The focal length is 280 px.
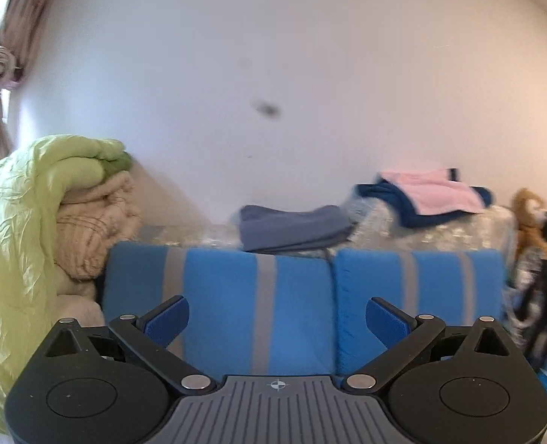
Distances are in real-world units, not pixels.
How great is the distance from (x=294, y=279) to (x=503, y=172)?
3.221ft

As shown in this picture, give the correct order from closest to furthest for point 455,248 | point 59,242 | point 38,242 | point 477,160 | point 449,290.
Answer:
point 38,242 → point 59,242 → point 449,290 → point 455,248 → point 477,160

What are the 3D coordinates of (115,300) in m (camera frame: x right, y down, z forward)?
(-0.347, 0.167, 0.520)

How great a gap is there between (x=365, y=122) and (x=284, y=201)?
0.356m

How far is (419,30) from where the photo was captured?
0.689m

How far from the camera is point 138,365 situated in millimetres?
68

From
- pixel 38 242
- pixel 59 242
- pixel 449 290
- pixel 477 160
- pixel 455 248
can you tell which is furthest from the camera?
pixel 477 160

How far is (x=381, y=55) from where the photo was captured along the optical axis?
0.724m

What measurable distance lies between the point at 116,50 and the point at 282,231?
30.31 inches

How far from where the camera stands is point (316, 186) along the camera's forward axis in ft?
2.740

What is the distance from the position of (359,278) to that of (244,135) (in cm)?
50.6

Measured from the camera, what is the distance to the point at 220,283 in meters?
0.563

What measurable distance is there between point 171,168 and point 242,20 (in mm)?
508

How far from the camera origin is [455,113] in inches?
30.71

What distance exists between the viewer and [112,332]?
7.8cm

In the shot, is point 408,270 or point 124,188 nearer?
point 408,270

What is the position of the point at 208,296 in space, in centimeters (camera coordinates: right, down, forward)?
(-13.6, 15.3, 55.2)

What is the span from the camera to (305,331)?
0.574m

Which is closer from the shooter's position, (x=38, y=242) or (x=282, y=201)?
(x=38, y=242)

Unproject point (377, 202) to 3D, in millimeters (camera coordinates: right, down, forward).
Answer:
(278, -54, 709)

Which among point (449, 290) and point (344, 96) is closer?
point (449, 290)

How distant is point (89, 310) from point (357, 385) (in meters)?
0.569

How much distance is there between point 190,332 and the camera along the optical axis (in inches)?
20.92
